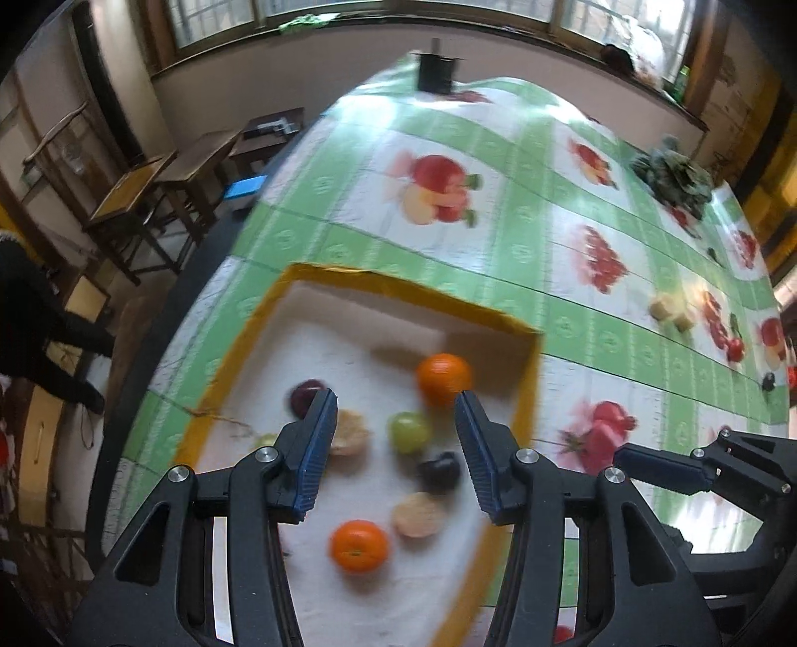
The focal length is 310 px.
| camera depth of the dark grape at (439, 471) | 16.5 centimetres |
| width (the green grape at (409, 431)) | 2.7 centimetres |
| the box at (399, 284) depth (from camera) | 19.7 centimetres |
